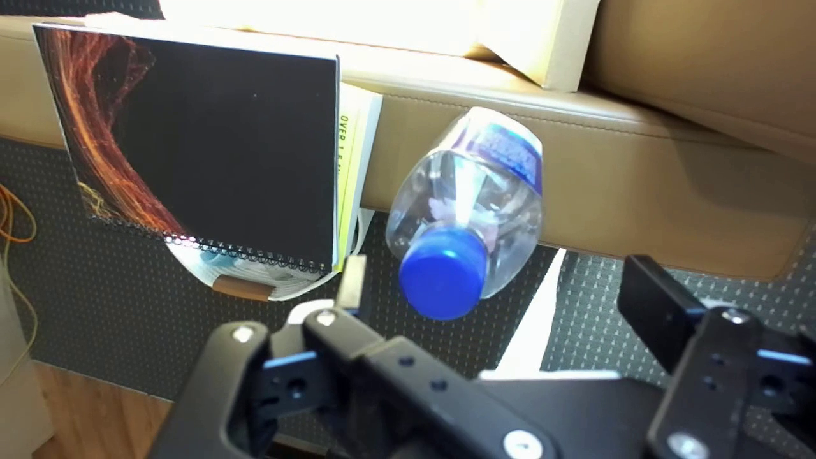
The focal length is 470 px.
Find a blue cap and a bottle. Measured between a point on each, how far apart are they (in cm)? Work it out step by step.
Blue cap: at (443, 266), depth ≈ 16.4 cm
Bottle: at (463, 230), depth ≈ 18.2 cm
Difference across the image ≈ 1.6 cm
Depth difference = 18.2 - 16.4 = 1.8 cm
Distance = sqrt(difference across the image^2 + depth difference^2) = sqrt(1.6^2 + 1.8^2) = 2.4 cm
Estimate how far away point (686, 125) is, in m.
0.29
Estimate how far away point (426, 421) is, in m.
0.08
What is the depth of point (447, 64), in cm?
45.7
